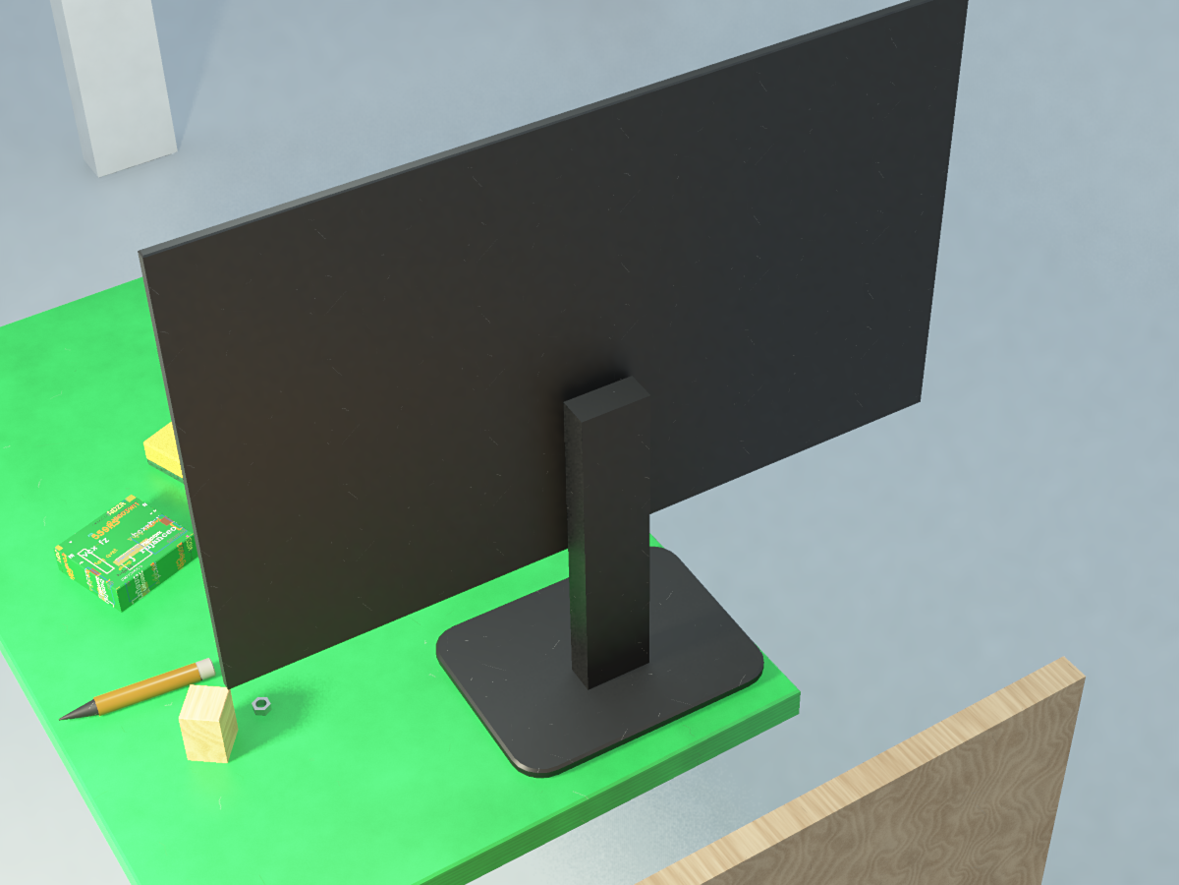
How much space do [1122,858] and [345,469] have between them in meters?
1.213

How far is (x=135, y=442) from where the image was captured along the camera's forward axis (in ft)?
5.892

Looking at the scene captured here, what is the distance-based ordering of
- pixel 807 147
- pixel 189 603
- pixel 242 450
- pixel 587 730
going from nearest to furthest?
pixel 242 450, pixel 807 147, pixel 587 730, pixel 189 603

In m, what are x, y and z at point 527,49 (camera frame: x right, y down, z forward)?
(-0.107, -0.675, 3.491)

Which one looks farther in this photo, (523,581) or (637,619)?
(523,581)

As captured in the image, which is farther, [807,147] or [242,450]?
[807,147]

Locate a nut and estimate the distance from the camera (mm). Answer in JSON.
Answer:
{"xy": [261, 710], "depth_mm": 1550}

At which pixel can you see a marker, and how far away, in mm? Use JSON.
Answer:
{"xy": [144, 689], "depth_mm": 1558}

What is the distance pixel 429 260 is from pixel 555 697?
1.407 feet

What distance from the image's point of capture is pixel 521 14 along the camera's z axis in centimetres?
358.3

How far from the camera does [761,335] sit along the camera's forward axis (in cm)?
146.3

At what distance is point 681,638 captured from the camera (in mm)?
1594

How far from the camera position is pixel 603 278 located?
1.347 meters

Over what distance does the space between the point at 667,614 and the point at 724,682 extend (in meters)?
0.085

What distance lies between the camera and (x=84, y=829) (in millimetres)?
2242

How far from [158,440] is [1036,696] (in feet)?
2.778

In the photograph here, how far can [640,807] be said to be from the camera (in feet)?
7.390

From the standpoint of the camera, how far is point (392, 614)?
4.693ft

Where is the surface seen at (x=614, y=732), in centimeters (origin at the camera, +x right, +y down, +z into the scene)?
(1.9, 21.7, 152.3)
